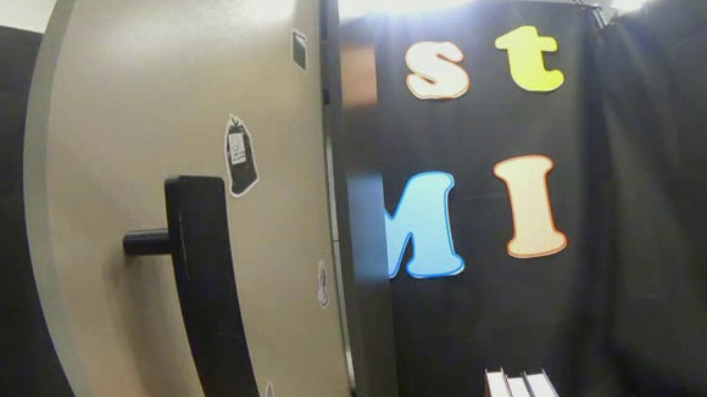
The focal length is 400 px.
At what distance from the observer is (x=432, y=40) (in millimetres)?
1062

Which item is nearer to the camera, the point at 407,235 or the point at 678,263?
the point at 678,263

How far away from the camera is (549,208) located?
35.94 inches

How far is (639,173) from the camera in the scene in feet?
2.60

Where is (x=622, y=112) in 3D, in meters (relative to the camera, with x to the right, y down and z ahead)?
(0.680, -0.283, 0.849)

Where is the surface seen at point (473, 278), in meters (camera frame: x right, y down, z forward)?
(0.297, 0.225, 0.942)

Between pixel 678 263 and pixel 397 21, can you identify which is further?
pixel 397 21

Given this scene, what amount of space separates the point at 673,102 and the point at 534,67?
40.1 cm

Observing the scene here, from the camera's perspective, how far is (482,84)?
100.8cm

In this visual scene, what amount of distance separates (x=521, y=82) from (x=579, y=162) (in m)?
0.30

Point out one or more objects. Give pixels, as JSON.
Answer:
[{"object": "grey cabinet door", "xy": [161, 157]}, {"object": "black vertical bar handle", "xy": [211, 305]}]

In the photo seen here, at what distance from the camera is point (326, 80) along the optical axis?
44.1 cm

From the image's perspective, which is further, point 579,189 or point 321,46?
point 579,189

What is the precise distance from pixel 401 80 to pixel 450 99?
149mm

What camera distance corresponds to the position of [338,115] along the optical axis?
43.9cm

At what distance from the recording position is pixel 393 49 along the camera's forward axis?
108.5 cm

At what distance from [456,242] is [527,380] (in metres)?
0.53

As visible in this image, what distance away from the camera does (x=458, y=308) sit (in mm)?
941
